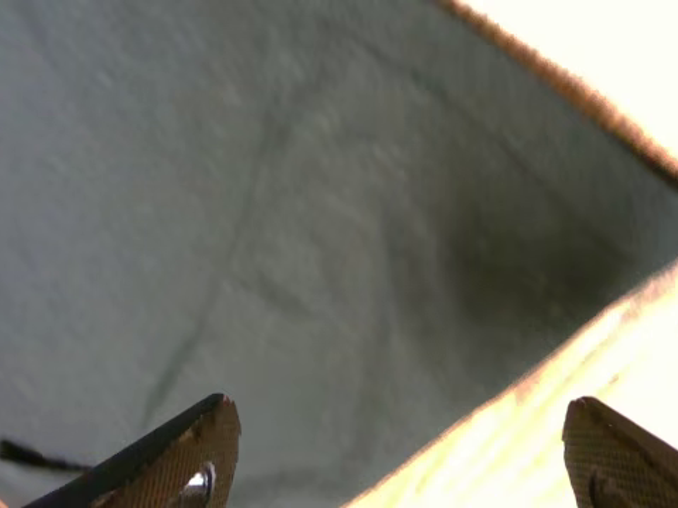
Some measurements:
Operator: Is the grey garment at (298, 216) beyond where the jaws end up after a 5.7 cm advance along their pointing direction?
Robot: Yes.
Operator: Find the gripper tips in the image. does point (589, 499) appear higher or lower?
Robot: Lower.
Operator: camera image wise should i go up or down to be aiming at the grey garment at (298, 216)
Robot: Up.
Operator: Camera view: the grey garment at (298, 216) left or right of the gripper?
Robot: Left.
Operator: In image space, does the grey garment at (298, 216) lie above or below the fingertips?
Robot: Above.
